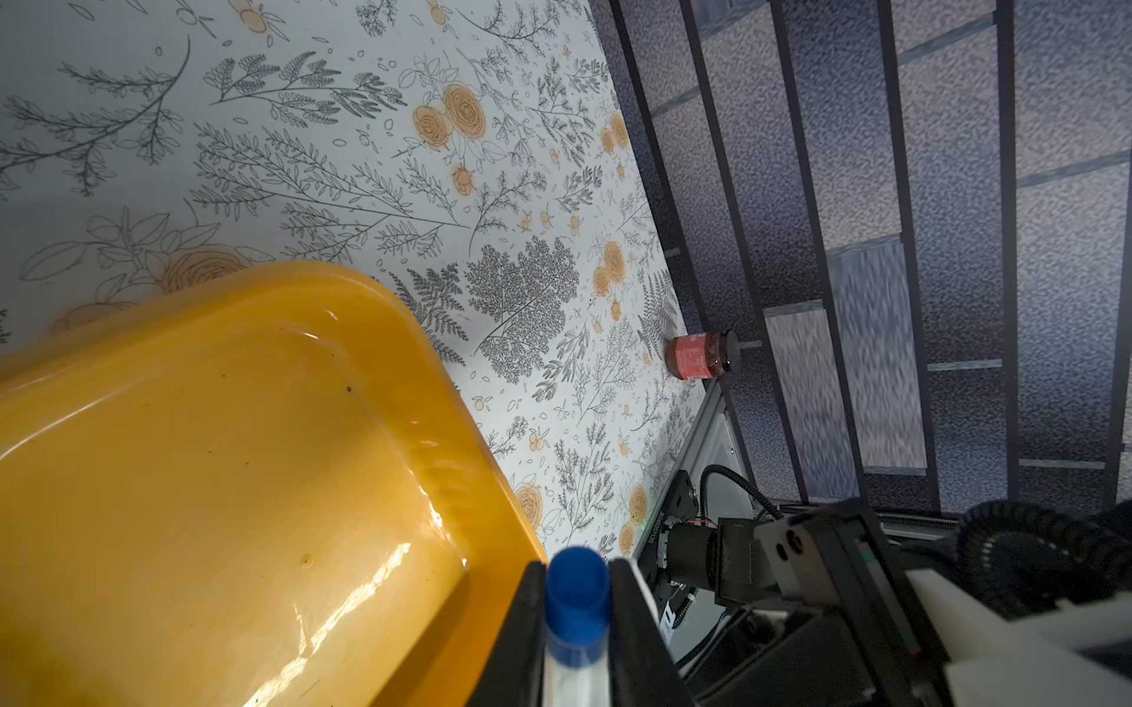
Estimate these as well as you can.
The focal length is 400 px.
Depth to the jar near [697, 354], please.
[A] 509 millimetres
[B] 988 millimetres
[A]
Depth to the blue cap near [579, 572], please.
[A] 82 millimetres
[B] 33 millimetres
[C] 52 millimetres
[A]
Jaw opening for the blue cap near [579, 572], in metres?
0.013 metres
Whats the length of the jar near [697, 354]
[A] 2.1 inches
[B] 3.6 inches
[B]
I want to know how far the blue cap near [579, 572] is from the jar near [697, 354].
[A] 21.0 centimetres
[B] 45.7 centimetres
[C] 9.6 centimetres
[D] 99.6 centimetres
[B]
